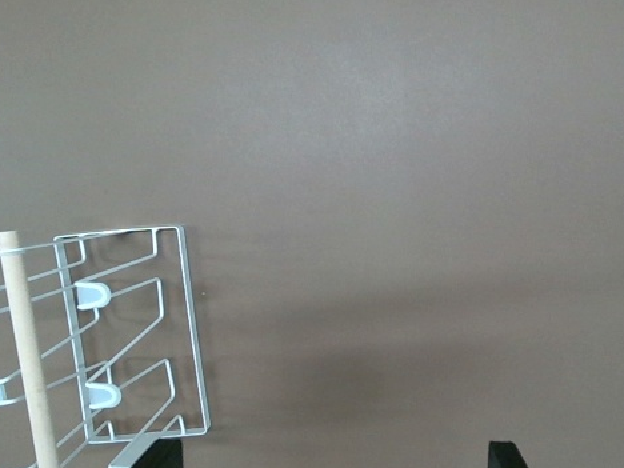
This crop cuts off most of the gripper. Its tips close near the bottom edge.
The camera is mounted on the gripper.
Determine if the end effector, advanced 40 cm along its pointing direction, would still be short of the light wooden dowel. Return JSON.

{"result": false}

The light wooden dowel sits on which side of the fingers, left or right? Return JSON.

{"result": "left"}

